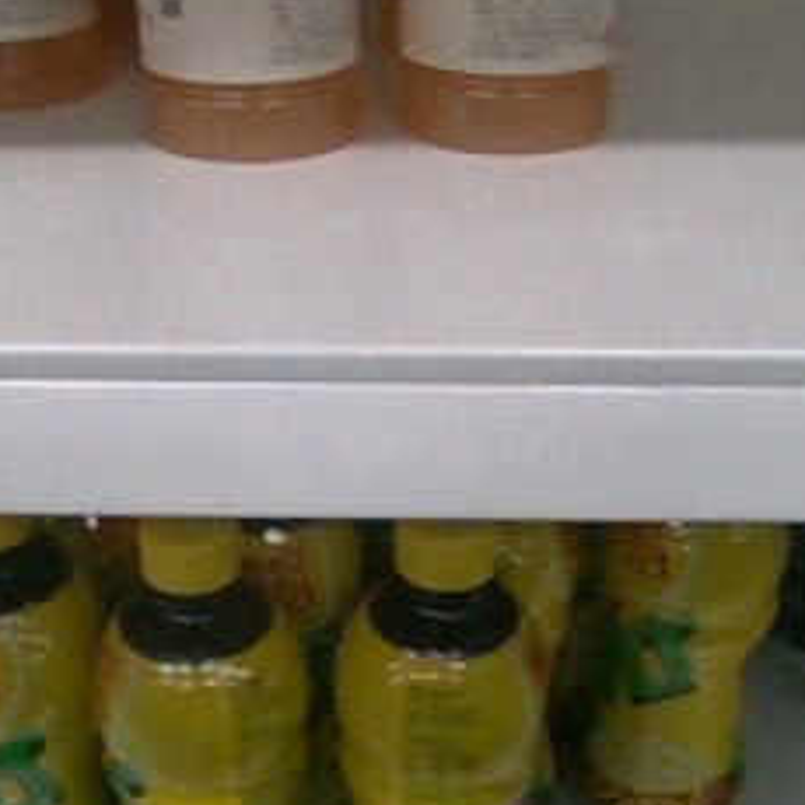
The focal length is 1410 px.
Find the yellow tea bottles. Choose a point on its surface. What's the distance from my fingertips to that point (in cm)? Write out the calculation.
Where the fingertips would meet: at (448, 725), depth ≈ 10.0 cm
Yellow tea bottles: at (197, 764), depth ≈ 42.1 cm
Ahead = object depth - fingertip depth = 42.1 - 10.0 = 32.1 cm
Right of the fingertips ≈ -4.7 cm
Down from the fingertips ≈ 8.5 cm
Straight-line distance = √(ahead² + right² + down²) = √(32.1² + (-4.7)² + 8.5²) = 33.5 cm
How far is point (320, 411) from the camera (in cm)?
28.9
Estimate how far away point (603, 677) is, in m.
0.531
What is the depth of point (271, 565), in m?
0.457
